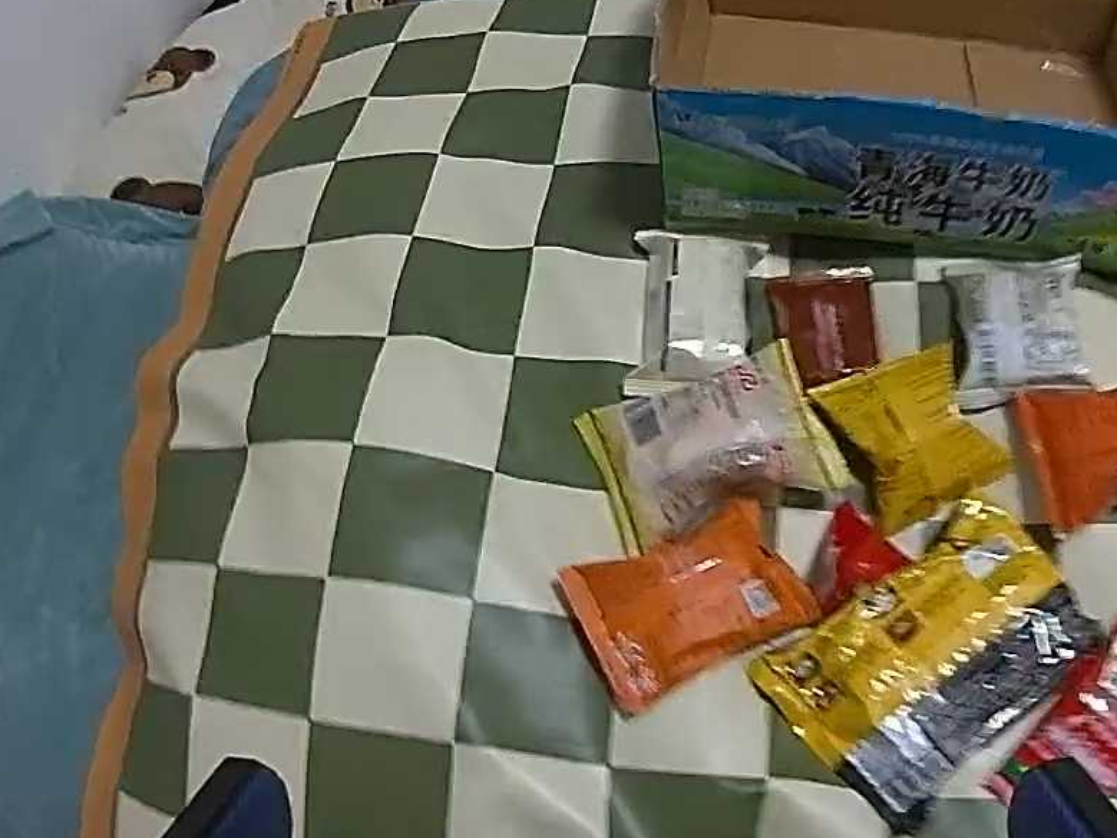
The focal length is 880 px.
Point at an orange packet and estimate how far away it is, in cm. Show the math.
Position in the image: (657, 617)
Opposite edges: (589, 646), (775, 553)
Span in the image = sqrt((775 - 589)**2 + (646 - 553)**2) = 208 px
True span ~ 3.6 cm
Depth = focal length * true span / span in the image = 880 * 3.6 / 208 = 15.2 cm
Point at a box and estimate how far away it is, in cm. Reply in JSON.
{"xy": [856, 72], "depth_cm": 19.5}
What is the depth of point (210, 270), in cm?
18.8
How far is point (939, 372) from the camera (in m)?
0.153
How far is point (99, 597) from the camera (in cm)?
24.2
